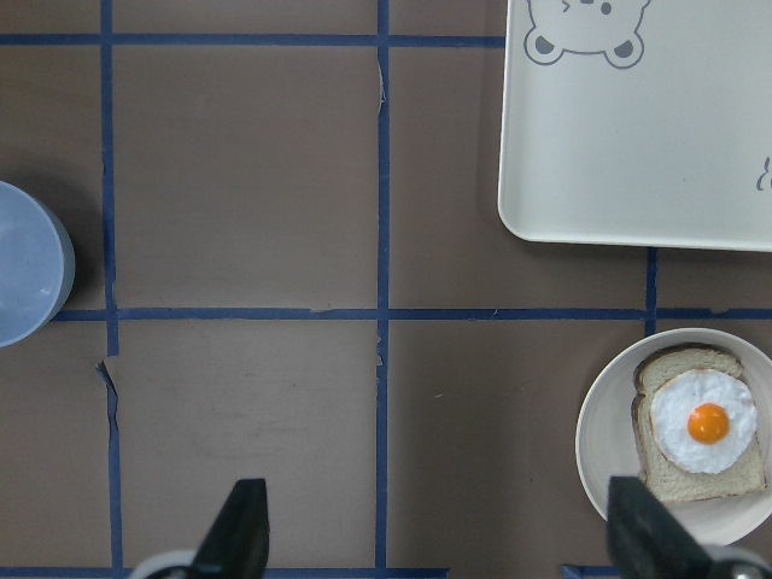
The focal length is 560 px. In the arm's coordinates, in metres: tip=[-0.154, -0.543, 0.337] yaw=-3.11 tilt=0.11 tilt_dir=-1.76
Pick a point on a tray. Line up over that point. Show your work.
Tray: pixel (636, 120)
Spot straight below the gripper: (398, 352)
Error right in the picture: about 0.211 m
Error up in the picture: about 0.199 m
Picture right, in the arm's axes = (cos(yaw), sin(yaw)) = (cos(-3.11), sin(-3.11)) = (-1.000, -0.032)
Picture up, in the arm's axes = (-sin(yaw), cos(yaw)) = (0.032, -1.000)
Move = error right * picture right + error up * picture up = 0.211 * (-1.000, -0.032) + 0.199 * (0.032, -1.000) = (-0.205, -0.206) m
New position = tip + move = (-0.154, -0.543) + (-0.205, -0.206) = (-0.359, -0.749) m
Distance to move = sqrt((-0.205)^2 + (-0.206)^2) = 0.291 m
Lined up before the move (within 0.02 m)? 0.291 >= 0.02, so no
